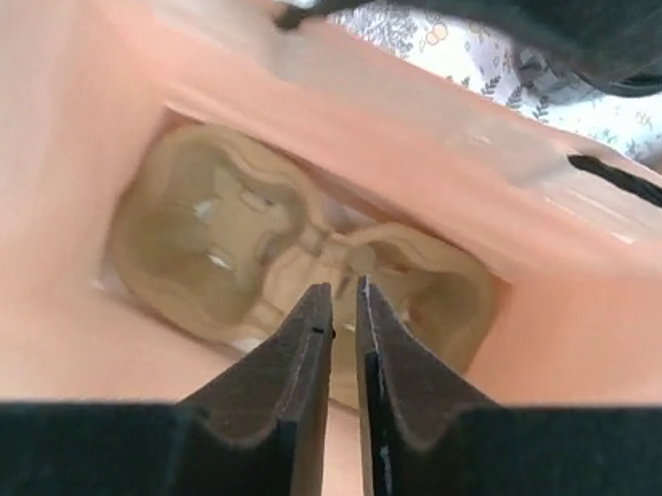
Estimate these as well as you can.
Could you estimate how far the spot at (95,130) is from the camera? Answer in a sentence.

It's about 280 millimetres away.

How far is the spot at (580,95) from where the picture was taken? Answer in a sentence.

Its depth is about 393 millimetres.

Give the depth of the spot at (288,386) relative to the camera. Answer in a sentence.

The spot at (288,386) sits about 89 millimetres away.

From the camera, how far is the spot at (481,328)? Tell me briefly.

Estimated at 367 millimetres.

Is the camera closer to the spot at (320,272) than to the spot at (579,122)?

yes

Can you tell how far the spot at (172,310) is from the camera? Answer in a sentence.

The camera is 332 millimetres from the spot at (172,310).

